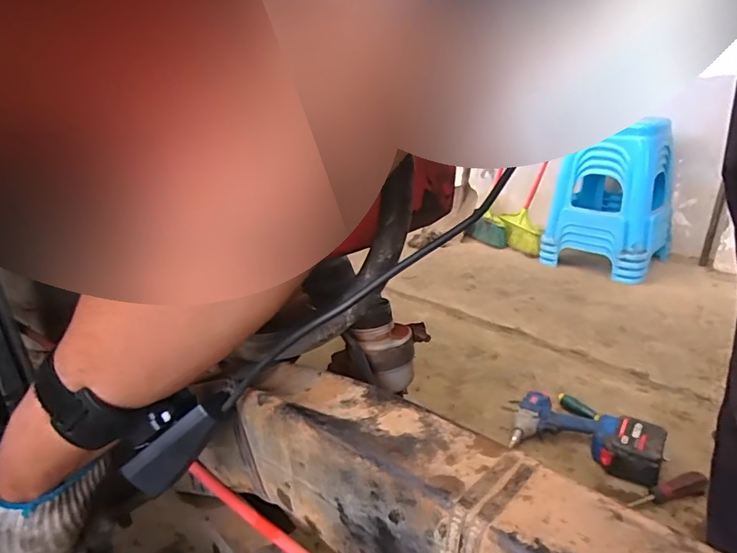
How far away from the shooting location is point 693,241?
87.28 inches

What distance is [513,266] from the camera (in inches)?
86.78

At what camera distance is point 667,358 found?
1407mm

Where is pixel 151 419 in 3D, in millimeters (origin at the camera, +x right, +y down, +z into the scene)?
(-131, 87, 297)

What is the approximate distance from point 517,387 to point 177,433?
1164 mm

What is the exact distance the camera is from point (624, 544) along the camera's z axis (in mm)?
181

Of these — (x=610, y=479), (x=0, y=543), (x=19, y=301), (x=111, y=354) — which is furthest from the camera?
(x=610, y=479)

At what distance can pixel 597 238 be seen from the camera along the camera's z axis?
205.3 cm

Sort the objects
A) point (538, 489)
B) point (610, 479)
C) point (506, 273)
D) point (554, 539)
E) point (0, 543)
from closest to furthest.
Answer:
point (554, 539) → point (538, 489) → point (0, 543) → point (610, 479) → point (506, 273)

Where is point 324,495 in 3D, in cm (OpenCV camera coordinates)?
(-2.5, 12.6, 27.8)

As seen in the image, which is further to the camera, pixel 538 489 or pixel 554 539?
pixel 538 489

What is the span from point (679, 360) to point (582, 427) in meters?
0.532

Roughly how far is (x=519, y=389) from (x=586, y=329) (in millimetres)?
458

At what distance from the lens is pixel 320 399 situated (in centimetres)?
29.9

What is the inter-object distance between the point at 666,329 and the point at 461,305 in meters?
0.684

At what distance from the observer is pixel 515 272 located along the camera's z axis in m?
2.110

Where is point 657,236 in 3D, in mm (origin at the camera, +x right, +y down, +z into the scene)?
(1209, -170, 1987)

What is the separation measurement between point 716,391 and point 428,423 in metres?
1.328

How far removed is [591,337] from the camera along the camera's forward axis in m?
1.547

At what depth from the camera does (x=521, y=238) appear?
241.2 cm

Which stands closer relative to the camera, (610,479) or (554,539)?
(554,539)

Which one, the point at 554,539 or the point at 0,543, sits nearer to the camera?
the point at 554,539

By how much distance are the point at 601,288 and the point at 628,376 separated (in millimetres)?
680
